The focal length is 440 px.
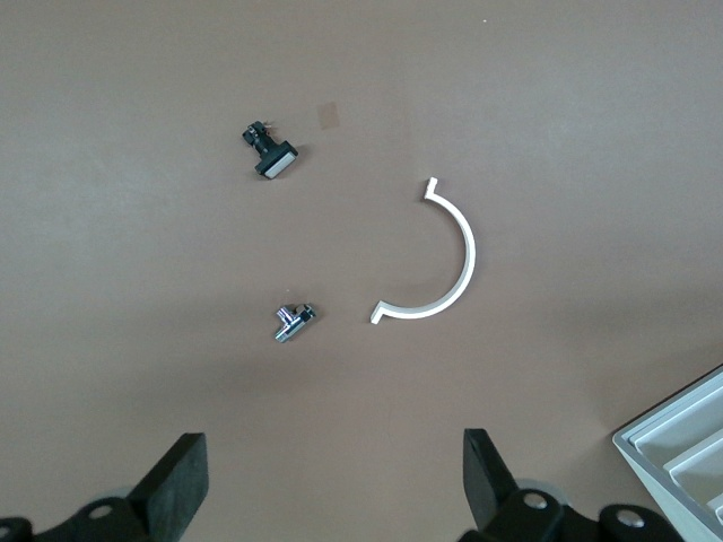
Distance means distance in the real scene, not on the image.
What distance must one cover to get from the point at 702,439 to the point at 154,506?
651 mm

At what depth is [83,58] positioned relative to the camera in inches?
20.92

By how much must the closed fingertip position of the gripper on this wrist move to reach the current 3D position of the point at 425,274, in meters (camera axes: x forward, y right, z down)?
(0.396, 0.087, -0.064)

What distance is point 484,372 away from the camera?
57.8 cm

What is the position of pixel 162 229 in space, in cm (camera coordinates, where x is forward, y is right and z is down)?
(56.1, -26.1, -5.9)

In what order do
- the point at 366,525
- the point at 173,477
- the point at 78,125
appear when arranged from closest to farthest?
1. the point at 173,477
2. the point at 78,125
3. the point at 366,525

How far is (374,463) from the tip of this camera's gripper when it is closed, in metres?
0.48

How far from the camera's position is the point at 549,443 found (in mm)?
591

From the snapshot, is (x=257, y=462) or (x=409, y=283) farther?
(x=257, y=462)

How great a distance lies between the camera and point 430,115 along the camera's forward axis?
53.2 centimetres

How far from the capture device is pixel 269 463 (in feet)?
1.99

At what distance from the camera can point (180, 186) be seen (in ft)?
1.81

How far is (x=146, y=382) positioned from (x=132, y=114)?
1.148 feet

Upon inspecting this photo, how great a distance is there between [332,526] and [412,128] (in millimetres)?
554

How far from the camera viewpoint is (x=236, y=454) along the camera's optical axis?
60.5 centimetres

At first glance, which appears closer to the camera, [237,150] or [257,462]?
[237,150]

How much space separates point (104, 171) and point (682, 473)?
2.554 ft

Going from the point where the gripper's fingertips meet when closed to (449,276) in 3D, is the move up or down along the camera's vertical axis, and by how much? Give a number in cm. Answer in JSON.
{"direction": "up", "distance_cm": 6.2}

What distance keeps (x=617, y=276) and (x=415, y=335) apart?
26.8 cm

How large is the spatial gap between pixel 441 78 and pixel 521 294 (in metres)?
0.28

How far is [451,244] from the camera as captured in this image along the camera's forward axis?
0.55 m

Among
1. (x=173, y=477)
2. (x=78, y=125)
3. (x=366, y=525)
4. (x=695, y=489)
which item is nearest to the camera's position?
(x=173, y=477)

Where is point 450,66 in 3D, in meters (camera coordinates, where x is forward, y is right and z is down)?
(0.523, 0.102, -0.252)

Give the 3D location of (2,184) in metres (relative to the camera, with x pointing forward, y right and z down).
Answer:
(0.557, -0.464, -0.117)

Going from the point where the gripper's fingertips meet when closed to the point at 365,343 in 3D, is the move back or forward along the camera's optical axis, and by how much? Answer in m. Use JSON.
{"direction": "forward", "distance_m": 0.412}

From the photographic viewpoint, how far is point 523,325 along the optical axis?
1.860 ft

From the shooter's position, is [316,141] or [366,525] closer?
[316,141]
